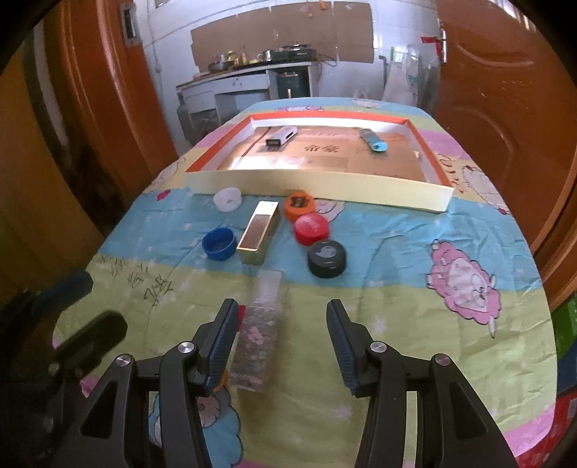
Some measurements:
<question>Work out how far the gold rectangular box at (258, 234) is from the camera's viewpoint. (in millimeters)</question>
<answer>177 mm</answer>
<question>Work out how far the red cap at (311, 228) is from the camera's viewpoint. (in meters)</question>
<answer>0.18 m</answer>
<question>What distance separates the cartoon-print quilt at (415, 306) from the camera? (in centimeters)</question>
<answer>13 cm</answer>
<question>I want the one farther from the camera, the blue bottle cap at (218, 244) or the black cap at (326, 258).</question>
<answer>the blue bottle cap</answer>
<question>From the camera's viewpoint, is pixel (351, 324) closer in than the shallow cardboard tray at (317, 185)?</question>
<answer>yes</answer>
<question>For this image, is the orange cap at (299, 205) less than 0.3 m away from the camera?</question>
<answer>yes</answer>
